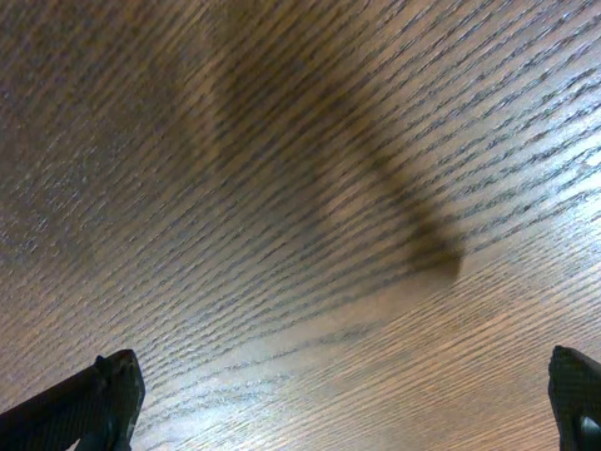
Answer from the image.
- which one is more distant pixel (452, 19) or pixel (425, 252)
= pixel (425, 252)
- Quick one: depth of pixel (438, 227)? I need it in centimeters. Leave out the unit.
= 10.6
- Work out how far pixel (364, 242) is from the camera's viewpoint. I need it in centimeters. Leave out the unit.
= 11.1
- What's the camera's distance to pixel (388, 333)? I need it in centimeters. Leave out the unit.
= 12.7
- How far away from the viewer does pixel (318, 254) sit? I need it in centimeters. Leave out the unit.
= 11.5
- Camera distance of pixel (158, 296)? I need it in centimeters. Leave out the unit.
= 13.0
